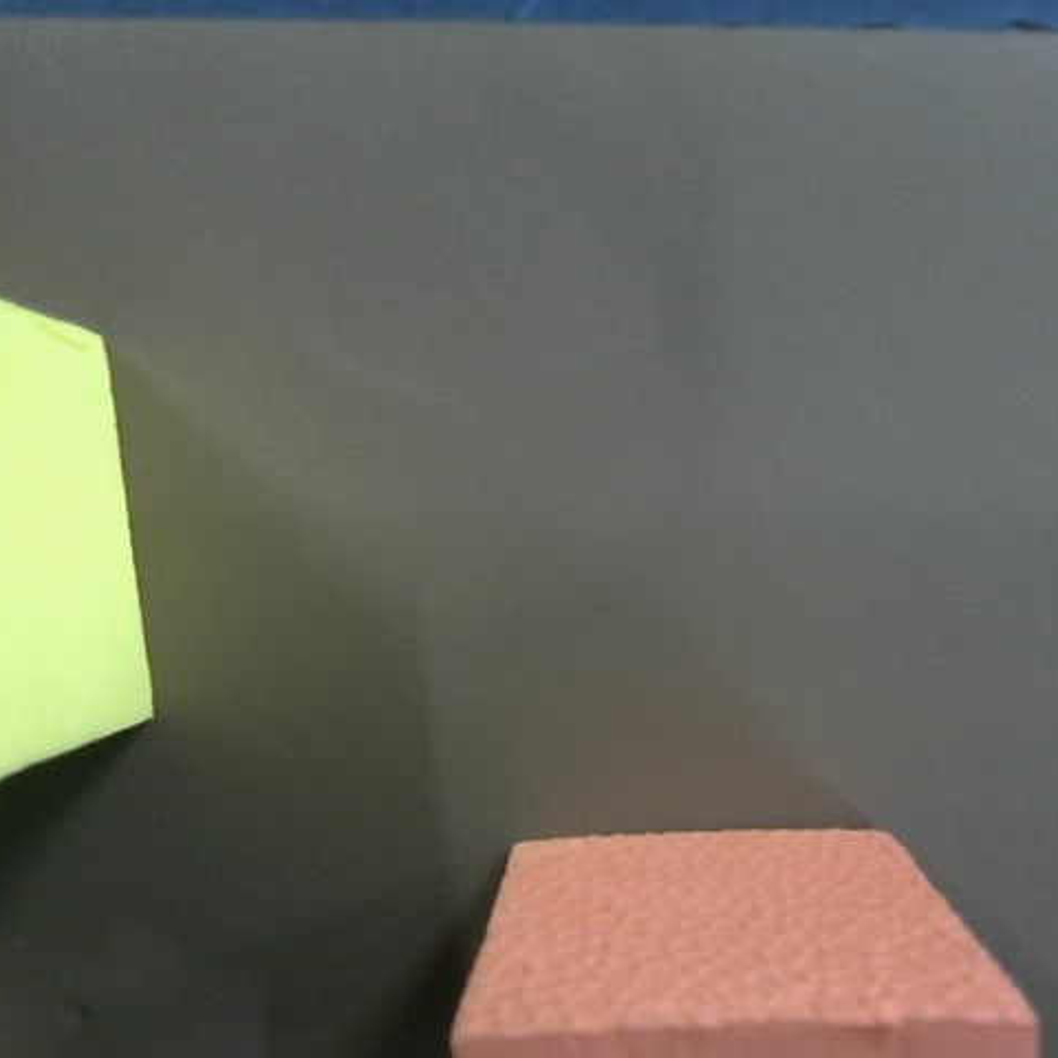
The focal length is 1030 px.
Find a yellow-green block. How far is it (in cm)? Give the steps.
Position in the image: (45, 673)
Opposite edges: (46, 318), (46, 757)
Size in the image = 757 - 318 = 439 px
Physical size ~ 5.9 cm
Depth = focal length * physical size / size in the image = 1030 * 5.9 / 439 = 13.8 cm
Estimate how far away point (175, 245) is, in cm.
15.7
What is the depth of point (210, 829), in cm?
16.0
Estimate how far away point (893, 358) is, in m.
0.162
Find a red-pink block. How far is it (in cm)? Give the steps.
Position in the image: (737, 942)
Opposite edges: (483, 944), (979, 944)
Size in the image = 979 - 483 = 496 px
Physical size ~ 6.0 cm
Depth = focal length * physical size / size in the image = 1030 * 6.0 / 496 = 12.5 cm
